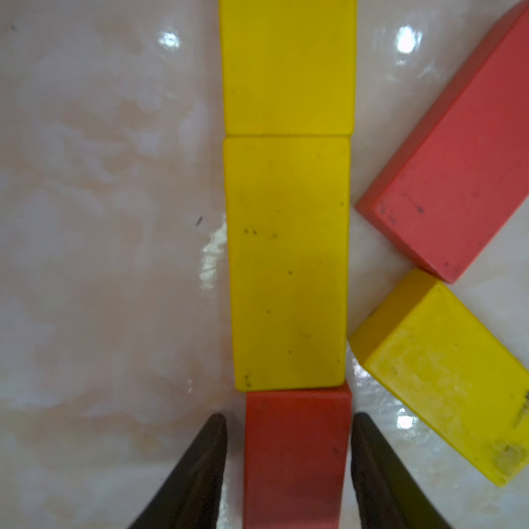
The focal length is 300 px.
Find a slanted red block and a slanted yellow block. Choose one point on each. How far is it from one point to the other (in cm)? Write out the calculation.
Slanted red block: at (492, 137), depth ≈ 7.1 cm
Slanted yellow block: at (456, 385), depth ≈ 8.4 cm
Difference across the image ≈ 6.1 cm
Depth difference = 8.4 − 7.1 = 1.3 cm
Distance = √(difference across the image² + depth difference²) = √(6.1² + 1.3²) = 6.2 cm
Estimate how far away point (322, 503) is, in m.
0.09
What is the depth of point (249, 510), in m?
0.09
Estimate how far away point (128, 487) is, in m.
0.10
